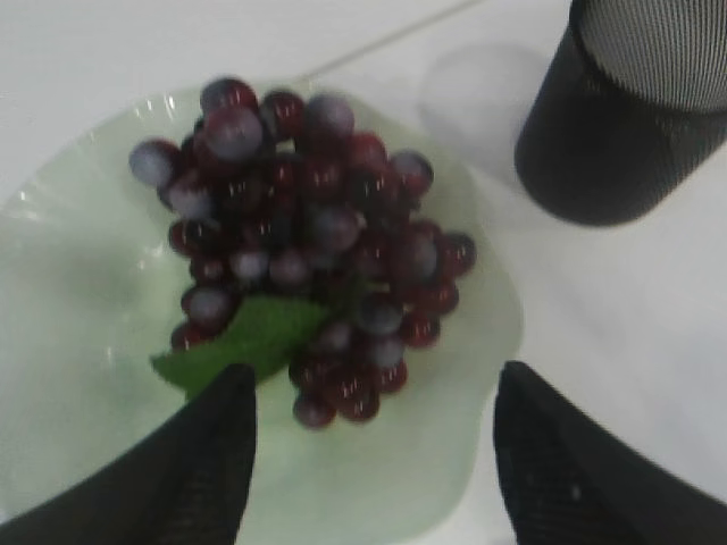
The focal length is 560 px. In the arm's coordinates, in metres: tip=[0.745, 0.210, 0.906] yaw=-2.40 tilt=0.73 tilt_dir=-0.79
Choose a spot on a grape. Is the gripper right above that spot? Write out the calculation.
Grape: at (155, 159)
Where the gripper would land: (379, 436)
Error right in the picture ~ -0.079 m
Error up in the picture ~ 0.089 m
Picture right, in the arm's axes = (cos(yaw), sin(yaw)) = (cos(-2.40), sin(-2.40)) = (-0.737, -0.675)
Picture up, in the arm's axes = (-sin(yaw), cos(yaw)) = (0.675, -0.737)
Move = error right * picture right + error up * picture up = -0.079 * (-0.737, -0.675) + 0.089 * (0.675, -0.737) = (0.118, -0.012) m
Target = tip + move = (0.745, 0.210) + (0.118, -0.012) = (0.863, 0.198) m
Length of the move = sqrt(0.118**2 + (-0.012)**2) = 0.119 m
Lined up (within 0.02 m)? 0.119 >= 0.02, so no
